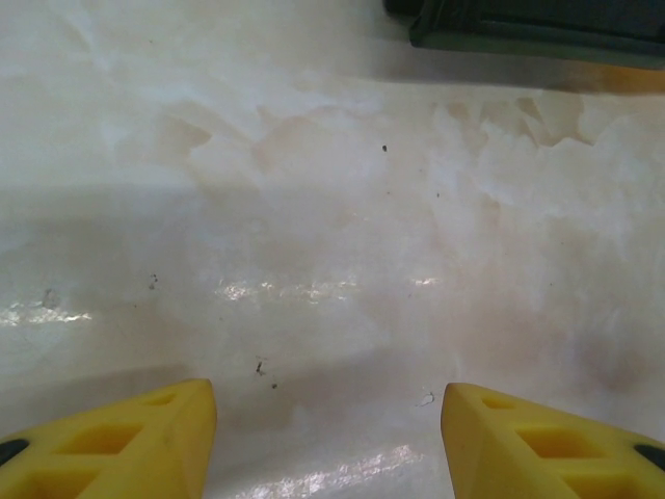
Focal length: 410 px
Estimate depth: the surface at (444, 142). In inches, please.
5.7 inches
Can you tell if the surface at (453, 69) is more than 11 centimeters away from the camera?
yep
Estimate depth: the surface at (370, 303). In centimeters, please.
12.9 centimeters
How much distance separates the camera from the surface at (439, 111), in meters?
0.145 meters
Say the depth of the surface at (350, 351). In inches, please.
4.9 inches
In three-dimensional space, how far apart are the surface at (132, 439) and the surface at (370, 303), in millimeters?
77 millimeters
